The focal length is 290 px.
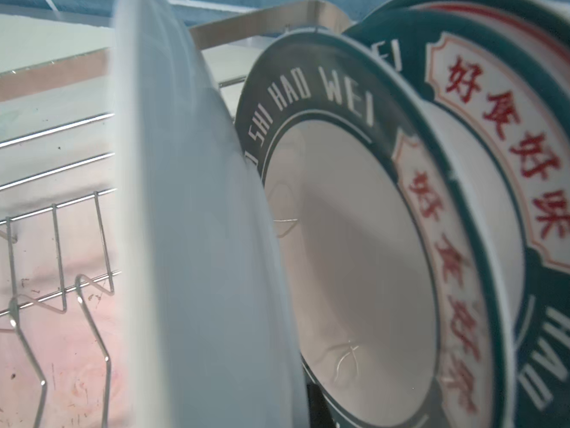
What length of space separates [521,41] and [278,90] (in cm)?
7.7

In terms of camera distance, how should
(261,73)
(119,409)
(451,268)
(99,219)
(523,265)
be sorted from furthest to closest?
(99,219)
(119,409)
(261,73)
(523,265)
(451,268)

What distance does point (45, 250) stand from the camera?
232 millimetres

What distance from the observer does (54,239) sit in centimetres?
23.5

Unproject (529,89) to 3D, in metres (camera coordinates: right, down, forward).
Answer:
(0.065, -0.031, 0.078)

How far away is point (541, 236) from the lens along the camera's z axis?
83 mm

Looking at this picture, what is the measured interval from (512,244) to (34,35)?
41.8 cm

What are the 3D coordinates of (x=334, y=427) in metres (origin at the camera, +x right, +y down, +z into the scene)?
(0.012, 0.049, 0.068)

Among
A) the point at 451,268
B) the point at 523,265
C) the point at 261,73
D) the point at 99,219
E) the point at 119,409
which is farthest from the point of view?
the point at 99,219

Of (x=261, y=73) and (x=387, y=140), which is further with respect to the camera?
(x=261, y=73)

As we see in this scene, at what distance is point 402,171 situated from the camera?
0.253 feet

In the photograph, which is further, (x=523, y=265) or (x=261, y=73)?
(x=261, y=73)

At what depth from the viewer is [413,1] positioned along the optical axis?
0.101 meters

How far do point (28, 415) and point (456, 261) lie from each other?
0.282m

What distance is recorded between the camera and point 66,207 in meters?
0.244

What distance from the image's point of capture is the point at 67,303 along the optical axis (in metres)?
0.220

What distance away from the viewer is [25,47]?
0.965 ft

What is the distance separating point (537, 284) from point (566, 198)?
1.00 inches

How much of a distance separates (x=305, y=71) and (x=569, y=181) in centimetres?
8.0

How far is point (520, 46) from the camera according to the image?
0.257 feet

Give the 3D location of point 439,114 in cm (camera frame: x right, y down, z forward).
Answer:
(5.4, -3.2, 10.3)

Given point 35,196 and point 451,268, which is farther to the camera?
point 35,196

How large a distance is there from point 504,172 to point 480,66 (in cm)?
3.0
